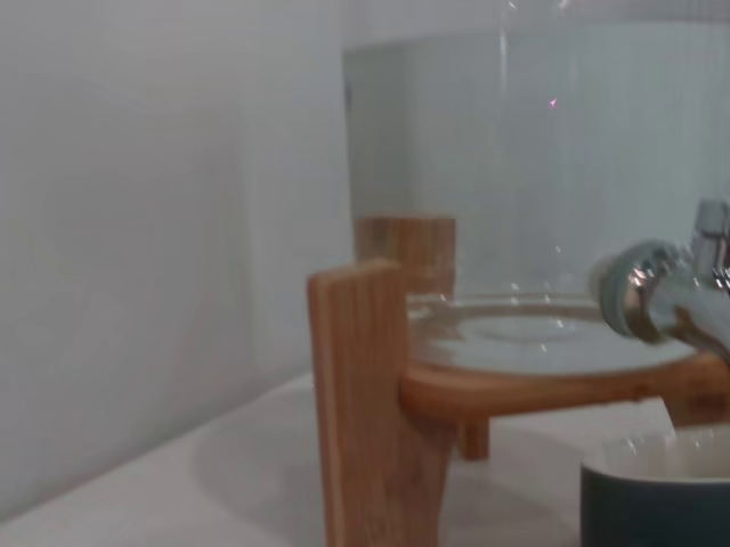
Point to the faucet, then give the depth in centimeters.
(667,299), 20.8 cm
